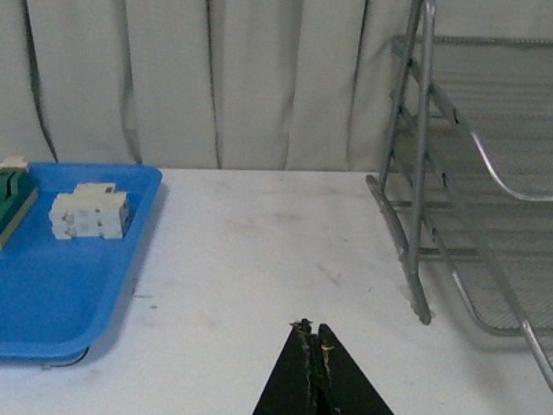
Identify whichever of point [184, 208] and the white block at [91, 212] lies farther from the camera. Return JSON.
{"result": "point [184, 208]"}

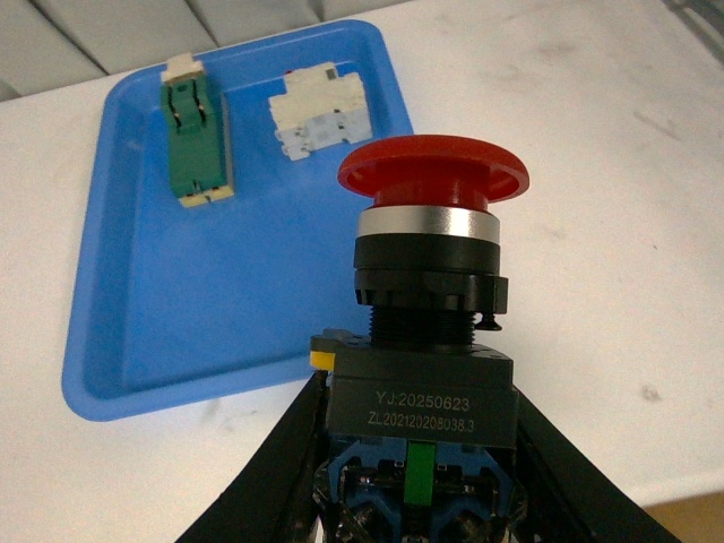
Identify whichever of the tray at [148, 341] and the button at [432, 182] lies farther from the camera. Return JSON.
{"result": "tray"}

